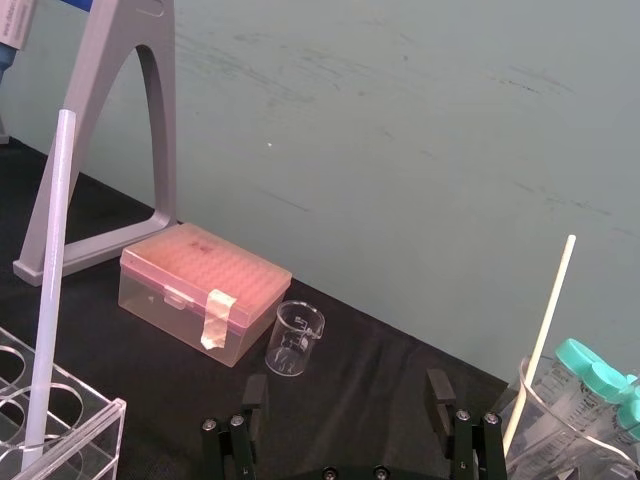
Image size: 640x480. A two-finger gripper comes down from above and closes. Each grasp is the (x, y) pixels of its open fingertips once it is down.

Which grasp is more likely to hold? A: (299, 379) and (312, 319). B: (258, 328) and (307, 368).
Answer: A

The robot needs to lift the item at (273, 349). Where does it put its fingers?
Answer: [[263, 362], [332, 348]]

